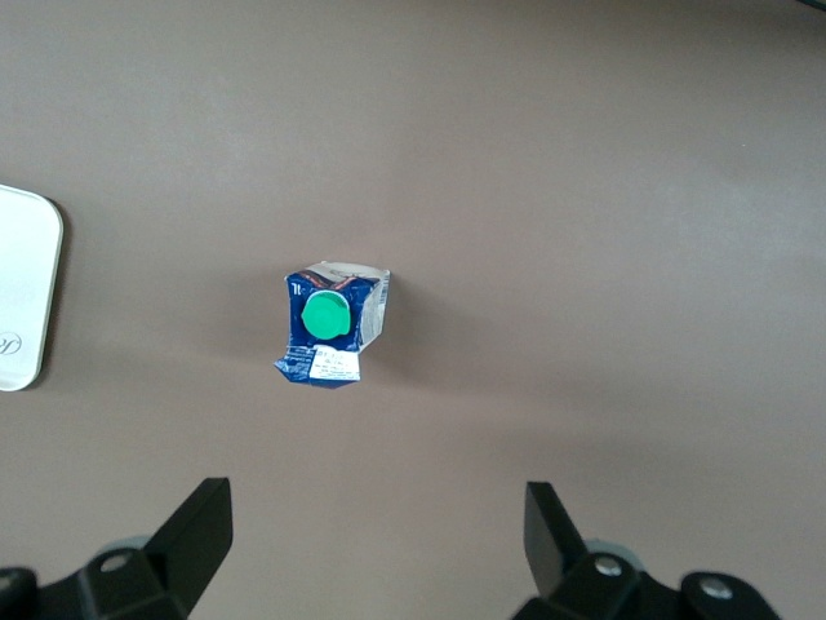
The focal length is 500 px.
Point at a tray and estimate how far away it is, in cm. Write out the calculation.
Position in the image: (26, 291)
Endpoints: (32, 193), (32, 382)
Size in the image = 382 - 193 = 189 px
Actual size ≈ 20.6 cm
Depth = focal length · actual size / size in the image = 500 · 20.6 / 189 = 54.5 cm
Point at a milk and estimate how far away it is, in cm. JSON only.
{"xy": [329, 327], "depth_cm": 35.3}
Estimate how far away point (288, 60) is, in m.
0.51
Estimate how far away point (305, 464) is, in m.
0.57
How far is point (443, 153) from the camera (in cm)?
52.2
